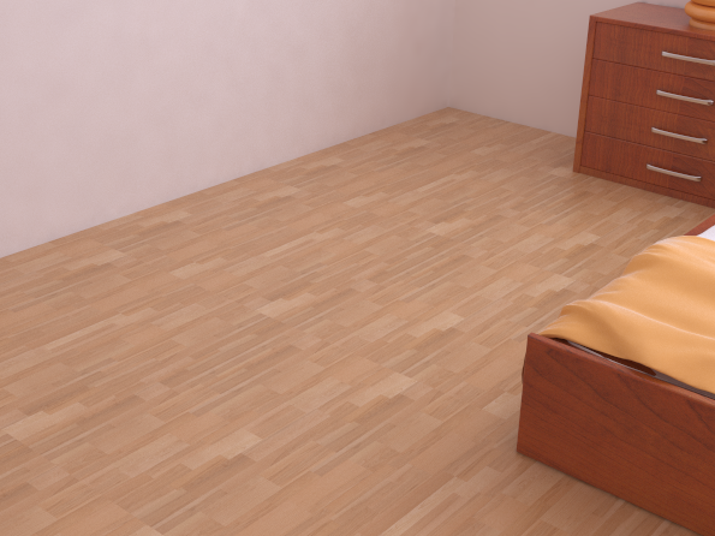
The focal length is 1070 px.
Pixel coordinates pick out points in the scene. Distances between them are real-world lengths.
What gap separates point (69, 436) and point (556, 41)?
291 centimetres

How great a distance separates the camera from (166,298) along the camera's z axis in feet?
10.1

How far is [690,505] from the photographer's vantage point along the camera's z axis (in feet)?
7.13

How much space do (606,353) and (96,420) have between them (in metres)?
1.16

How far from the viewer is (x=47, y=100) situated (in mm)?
3250

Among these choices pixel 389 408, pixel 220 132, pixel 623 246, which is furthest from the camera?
pixel 220 132

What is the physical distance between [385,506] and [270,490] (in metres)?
0.24

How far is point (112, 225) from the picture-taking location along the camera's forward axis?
3.55 m

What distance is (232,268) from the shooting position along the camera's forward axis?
3.27 m

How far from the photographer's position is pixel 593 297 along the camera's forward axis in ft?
8.09

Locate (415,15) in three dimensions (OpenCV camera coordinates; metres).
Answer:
(0.25, -1.10, 4.58)

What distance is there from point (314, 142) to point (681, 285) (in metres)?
2.11

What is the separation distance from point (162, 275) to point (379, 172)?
3.92ft

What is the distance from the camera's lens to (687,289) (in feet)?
8.12

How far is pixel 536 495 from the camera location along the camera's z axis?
2.28 m

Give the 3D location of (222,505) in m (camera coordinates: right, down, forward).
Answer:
(-0.28, 0.49, 2.22)

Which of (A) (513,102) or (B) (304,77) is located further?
(A) (513,102)

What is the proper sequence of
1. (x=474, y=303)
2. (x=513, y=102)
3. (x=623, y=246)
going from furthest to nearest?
(x=513, y=102) > (x=623, y=246) > (x=474, y=303)

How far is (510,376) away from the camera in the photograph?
2.73 meters

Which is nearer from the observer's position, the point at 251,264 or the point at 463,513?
the point at 463,513

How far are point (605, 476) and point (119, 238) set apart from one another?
5.99 ft

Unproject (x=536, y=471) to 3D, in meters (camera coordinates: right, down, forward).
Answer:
(0.39, 0.44, 2.36)
